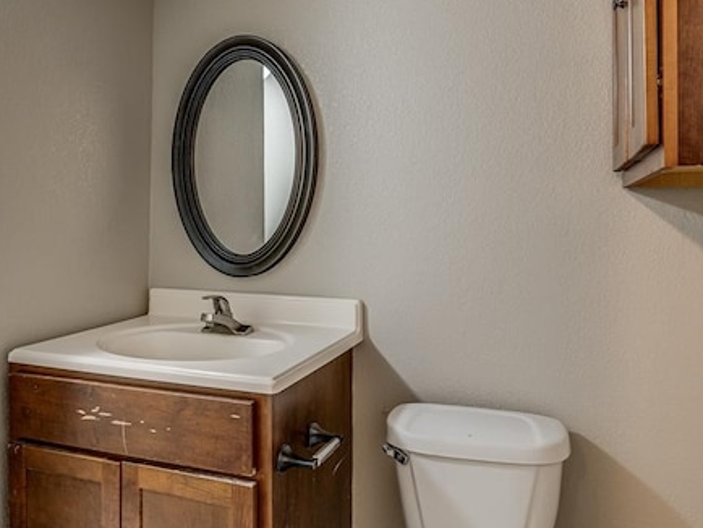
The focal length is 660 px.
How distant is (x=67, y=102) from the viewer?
1745 millimetres

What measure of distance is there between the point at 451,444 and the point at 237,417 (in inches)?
21.5

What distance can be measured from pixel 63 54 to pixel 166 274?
0.77 meters

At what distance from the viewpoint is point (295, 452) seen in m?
1.51

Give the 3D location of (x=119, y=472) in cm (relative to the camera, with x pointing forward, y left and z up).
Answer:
(149, 53, -47)

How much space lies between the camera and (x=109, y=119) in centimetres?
193

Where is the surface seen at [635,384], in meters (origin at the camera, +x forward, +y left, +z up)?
(1.80, -0.72, -0.30)

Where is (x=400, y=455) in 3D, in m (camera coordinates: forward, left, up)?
(1.72, -0.12, -0.48)

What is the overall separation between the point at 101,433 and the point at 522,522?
3.29ft

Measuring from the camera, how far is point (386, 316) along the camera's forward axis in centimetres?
196

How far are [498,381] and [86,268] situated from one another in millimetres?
1200

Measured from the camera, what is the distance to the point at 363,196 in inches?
76.9

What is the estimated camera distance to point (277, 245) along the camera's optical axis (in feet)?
6.58

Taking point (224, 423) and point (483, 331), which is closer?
point (224, 423)

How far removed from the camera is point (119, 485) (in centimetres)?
149

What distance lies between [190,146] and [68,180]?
0.44 m

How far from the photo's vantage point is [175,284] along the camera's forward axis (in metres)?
2.15

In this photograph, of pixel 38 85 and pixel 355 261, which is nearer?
pixel 38 85

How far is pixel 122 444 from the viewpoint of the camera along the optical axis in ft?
4.89

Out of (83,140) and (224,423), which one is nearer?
(224,423)

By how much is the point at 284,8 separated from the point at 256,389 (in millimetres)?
1203
